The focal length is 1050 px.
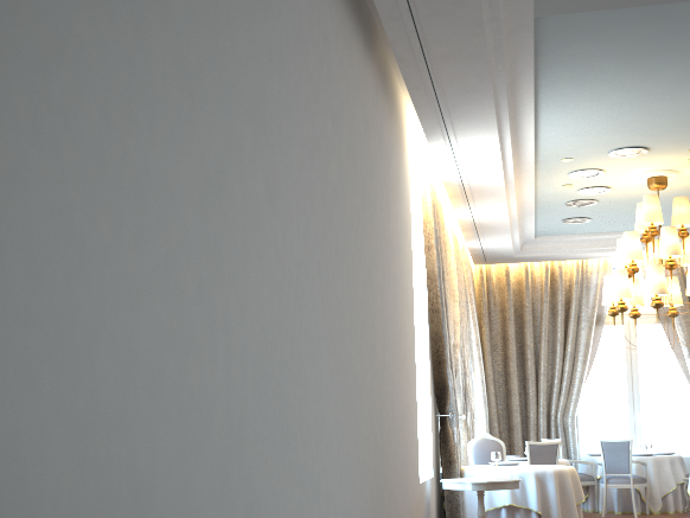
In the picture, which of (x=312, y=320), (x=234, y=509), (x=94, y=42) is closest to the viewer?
(x=94, y=42)

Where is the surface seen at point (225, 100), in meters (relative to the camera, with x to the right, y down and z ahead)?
(-0.47, -0.62, 4.10)

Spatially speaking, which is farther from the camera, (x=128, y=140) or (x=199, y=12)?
(x=199, y=12)

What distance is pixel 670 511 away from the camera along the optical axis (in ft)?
51.2

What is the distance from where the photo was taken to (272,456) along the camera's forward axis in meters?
4.52

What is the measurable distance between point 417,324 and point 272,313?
23.8 ft

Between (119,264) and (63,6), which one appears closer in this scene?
(63,6)

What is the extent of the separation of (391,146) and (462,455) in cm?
624

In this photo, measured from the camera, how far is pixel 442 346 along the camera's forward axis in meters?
11.9

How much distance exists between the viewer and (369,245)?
7.67 meters

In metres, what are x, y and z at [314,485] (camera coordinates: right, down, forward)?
(-0.16, 1.16, 5.36)

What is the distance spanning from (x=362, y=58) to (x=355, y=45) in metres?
0.32

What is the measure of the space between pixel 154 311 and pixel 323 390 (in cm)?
263

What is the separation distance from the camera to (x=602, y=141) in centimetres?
1152

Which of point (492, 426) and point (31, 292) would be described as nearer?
point (31, 292)

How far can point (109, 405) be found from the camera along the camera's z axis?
2.79 m

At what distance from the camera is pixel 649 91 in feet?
32.4

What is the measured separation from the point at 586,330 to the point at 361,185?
1106 cm

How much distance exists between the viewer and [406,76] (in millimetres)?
8411

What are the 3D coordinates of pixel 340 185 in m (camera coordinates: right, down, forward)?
(-0.03, -0.46, 6.60)

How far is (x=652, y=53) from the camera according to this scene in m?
8.87

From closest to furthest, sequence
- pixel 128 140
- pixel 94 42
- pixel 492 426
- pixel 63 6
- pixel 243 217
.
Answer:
pixel 63 6
pixel 94 42
pixel 128 140
pixel 243 217
pixel 492 426

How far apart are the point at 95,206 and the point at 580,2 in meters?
5.96
